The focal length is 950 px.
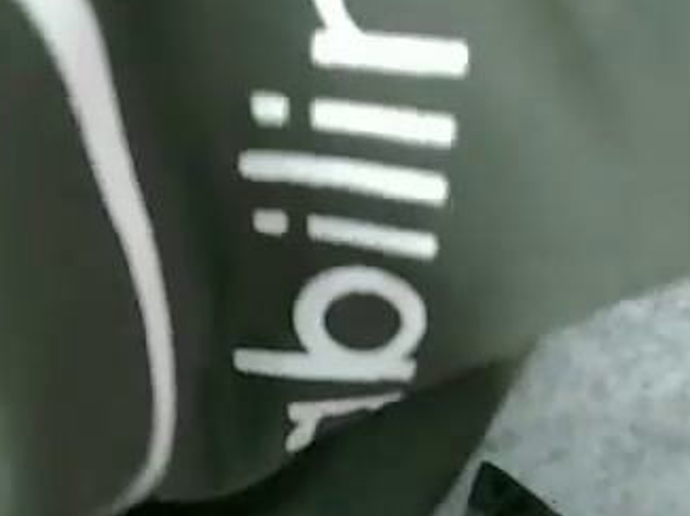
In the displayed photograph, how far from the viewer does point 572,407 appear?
0.437 feet

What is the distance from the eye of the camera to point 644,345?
0.131 metres

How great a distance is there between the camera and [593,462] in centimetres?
13.5

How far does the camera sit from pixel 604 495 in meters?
0.136

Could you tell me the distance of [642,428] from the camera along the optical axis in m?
0.134

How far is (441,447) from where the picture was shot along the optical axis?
12.8 centimetres

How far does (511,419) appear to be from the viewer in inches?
5.25

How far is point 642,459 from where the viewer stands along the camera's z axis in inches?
5.32

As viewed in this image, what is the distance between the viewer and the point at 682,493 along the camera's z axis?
0.136m
